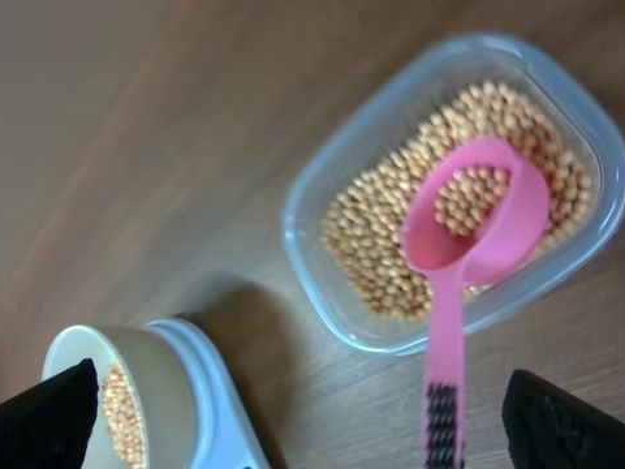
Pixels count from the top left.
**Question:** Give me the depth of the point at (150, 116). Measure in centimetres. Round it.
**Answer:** Approximately 46 centimetres.

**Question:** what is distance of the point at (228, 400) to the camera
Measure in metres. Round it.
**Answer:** Approximately 0.36 metres.

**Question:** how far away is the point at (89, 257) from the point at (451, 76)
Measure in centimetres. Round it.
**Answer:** Approximately 50 centimetres.

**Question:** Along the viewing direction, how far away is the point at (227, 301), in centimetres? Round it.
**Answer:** Approximately 39 centimetres.

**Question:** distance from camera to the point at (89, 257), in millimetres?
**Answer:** Approximately 536 millimetres.

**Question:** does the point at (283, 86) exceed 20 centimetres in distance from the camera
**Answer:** Yep.

